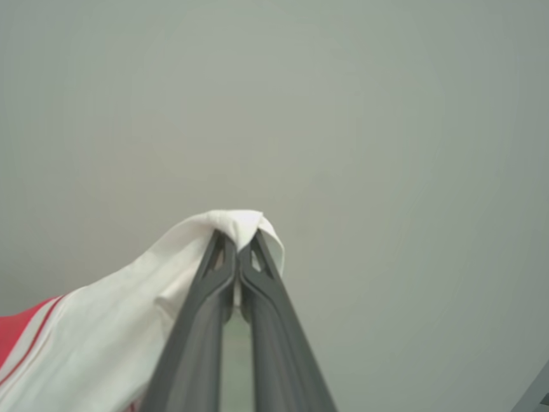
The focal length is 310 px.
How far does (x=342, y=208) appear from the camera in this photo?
1.218 feet

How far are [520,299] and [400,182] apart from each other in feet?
0.64

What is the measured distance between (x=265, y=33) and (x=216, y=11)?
60mm

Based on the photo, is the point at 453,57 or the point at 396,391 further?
the point at 396,391

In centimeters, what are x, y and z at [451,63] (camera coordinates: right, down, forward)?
(17.7, -14.3, 33.6)

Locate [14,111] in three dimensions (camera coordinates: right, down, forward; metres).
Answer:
(-0.330, -0.121, 0.347)

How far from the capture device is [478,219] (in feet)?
1.21

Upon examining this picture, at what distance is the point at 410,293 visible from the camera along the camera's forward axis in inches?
15.41

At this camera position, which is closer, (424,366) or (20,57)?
(20,57)

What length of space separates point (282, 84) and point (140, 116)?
0.17 m

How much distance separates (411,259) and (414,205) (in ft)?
0.21

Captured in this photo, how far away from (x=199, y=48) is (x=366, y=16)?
0.18 metres

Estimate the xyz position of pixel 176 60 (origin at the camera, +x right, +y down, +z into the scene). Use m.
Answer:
(-0.110, -0.164, 0.337)

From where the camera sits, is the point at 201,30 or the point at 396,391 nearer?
the point at 201,30

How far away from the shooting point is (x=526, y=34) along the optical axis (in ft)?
1.07

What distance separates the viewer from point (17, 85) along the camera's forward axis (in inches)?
13.38

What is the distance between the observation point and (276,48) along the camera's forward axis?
335 millimetres

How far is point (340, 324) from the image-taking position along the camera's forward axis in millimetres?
404

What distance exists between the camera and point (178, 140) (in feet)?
1.16

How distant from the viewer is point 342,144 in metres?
0.35

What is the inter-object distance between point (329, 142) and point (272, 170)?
0.225 feet
